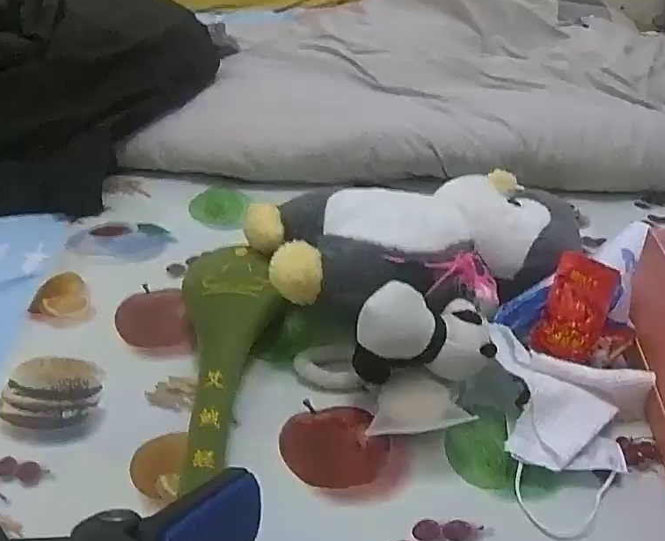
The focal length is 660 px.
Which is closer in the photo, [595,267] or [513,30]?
[595,267]

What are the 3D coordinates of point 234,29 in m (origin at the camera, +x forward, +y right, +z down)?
(1.415, -0.239, -0.541)

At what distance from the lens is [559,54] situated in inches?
46.90

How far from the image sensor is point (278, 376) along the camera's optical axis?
1.858 ft

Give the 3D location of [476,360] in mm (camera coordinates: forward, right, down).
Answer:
(498, 111, 69)

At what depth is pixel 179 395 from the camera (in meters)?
0.541

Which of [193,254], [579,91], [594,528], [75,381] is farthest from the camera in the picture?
[579,91]

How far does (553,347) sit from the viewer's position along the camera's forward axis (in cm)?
53.4

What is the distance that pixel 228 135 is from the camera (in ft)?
2.780

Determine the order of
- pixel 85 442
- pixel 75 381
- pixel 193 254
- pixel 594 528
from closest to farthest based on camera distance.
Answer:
pixel 594 528 → pixel 85 442 → pixel 75 381 → pixel 193 254

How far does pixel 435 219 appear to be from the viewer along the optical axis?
0.596 m

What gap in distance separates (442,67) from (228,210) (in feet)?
1.629

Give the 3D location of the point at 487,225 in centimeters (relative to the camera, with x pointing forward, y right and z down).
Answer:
(60.4, 14.4, -4.3)

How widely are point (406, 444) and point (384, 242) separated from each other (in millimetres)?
170

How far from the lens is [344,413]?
0.531 metres

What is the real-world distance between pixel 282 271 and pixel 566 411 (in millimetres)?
253

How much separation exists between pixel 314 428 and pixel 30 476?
0.770 feet

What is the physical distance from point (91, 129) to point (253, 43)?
0.559 m

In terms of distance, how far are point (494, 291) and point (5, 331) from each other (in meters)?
0.474

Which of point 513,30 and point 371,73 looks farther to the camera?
point 513,30

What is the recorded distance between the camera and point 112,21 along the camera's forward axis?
0.865 meters

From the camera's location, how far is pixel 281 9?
1.727 metres

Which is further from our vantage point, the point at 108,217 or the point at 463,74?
the point at 463,74
